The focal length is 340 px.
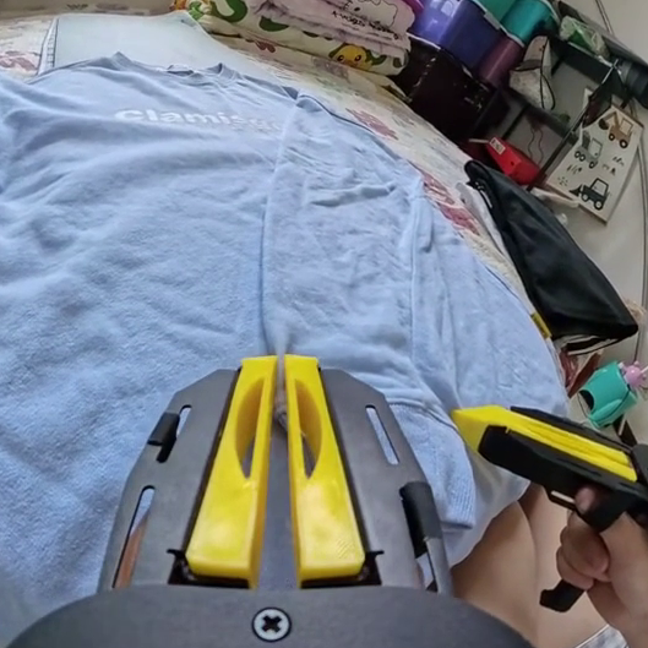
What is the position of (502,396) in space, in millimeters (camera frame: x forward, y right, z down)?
(335, 190, 72)

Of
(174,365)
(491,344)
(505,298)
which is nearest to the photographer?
(174,365)

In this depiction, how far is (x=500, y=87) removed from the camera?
1.945m

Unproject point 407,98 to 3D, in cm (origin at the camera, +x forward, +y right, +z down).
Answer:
(178.6, 52.0, -132.4)

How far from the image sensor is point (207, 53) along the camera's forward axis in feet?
2.428

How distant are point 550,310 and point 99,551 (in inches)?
27.62

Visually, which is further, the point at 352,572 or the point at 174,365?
the point at 174,365

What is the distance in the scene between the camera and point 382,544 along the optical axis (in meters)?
0.062

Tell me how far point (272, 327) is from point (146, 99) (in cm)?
41.9

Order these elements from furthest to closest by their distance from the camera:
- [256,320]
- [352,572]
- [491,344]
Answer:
[491,344] > [256,320] > [352,572]

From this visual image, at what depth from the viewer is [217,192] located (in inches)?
12.25

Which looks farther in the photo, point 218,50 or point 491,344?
point 218,50

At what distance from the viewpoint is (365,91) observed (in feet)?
4.257

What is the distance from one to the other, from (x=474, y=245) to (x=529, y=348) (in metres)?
0.276

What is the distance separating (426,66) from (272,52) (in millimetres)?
1032

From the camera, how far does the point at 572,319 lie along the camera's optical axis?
0.569m

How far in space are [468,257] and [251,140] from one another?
35.4cm

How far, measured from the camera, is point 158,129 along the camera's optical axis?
0.341 meters

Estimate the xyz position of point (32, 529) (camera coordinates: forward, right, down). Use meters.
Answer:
(0.102, -0.132, 0.093)

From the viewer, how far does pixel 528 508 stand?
0.352 metres

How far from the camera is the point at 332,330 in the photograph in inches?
9.98

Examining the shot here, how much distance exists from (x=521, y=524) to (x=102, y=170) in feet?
1.807
